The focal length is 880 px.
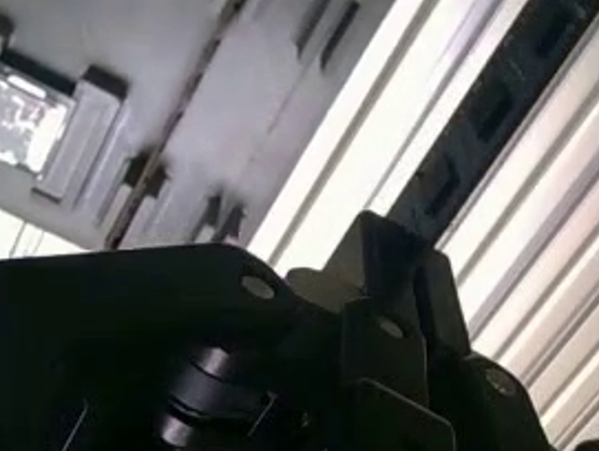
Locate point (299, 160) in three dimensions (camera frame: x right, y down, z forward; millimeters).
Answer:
(1, -27, 369)

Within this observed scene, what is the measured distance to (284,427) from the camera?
0.359ft

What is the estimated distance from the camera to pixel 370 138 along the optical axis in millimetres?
366

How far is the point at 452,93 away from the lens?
35.7cm

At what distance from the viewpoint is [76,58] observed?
348mm

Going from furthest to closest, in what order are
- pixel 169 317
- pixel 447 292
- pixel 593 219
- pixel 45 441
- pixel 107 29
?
pixel 593 219 → pixel 107 29 → pixel 447 292 → pixel 169 317 → pixel 45 441

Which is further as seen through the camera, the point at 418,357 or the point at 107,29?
the point at 107,29

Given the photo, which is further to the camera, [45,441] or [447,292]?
[447,292]

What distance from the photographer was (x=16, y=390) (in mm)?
80

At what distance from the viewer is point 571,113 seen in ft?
1.18

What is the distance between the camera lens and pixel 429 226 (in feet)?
0.50

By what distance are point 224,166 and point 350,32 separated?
81mm

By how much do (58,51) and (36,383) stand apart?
0.937 feet

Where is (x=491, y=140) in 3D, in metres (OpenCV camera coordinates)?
(0.032, -0.014, 0.145)

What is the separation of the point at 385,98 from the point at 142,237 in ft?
0.39

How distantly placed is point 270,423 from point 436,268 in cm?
4.8

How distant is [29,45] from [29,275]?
0.892ft

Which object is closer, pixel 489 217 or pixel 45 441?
pixel 45 441

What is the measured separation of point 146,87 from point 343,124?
0.08 metres

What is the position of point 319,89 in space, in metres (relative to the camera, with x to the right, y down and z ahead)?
(0.009, -0.053, 0.353)

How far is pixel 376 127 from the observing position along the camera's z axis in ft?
1.19

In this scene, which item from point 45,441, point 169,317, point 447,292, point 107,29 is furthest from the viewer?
point 107,29

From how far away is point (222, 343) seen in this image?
10.5 cm
